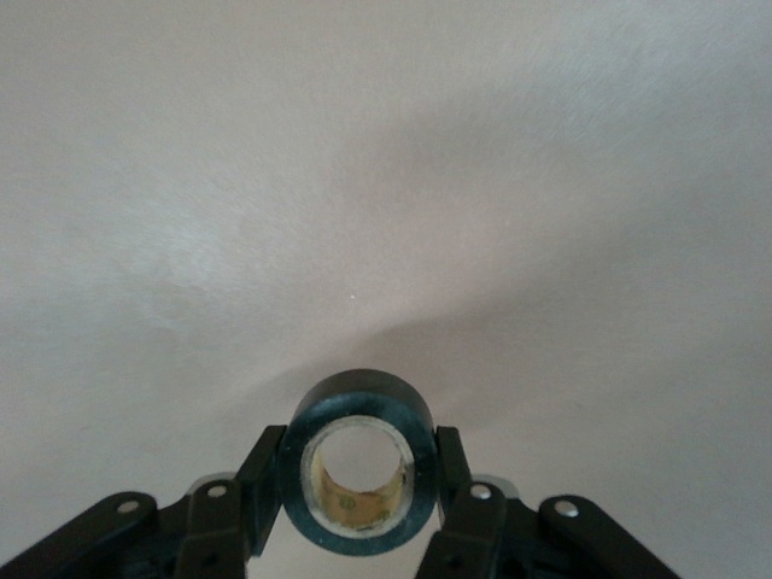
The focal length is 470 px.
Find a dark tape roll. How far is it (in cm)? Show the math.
Position in the image: (346, 521)
Endpoints: (357, 369), (357, 555)
Size in pixels = 555 - 369 = 186 px
Actual size: about 5.7 cm
Distance = focal length * actual size / size in pixels = 470 * 5.7 / 186 = 14.4 cm
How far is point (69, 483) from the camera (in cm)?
21.3
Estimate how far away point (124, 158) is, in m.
0.181
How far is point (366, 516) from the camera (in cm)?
15.0
